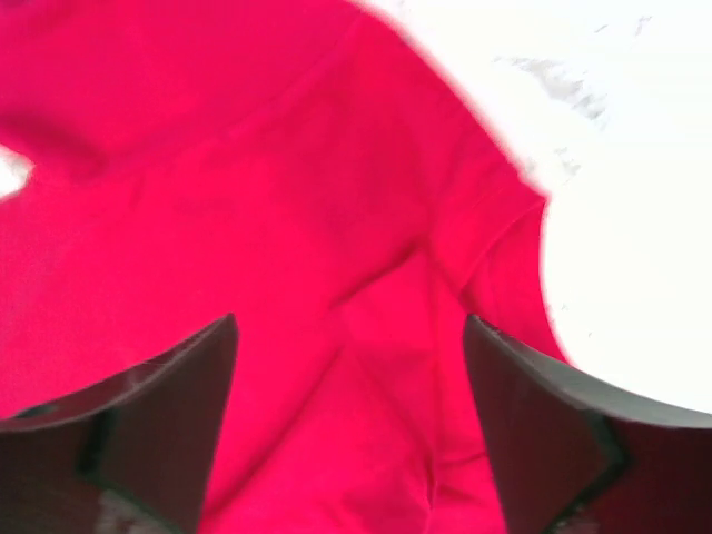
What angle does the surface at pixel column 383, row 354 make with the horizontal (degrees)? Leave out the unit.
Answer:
2
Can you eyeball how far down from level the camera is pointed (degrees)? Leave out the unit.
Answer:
82
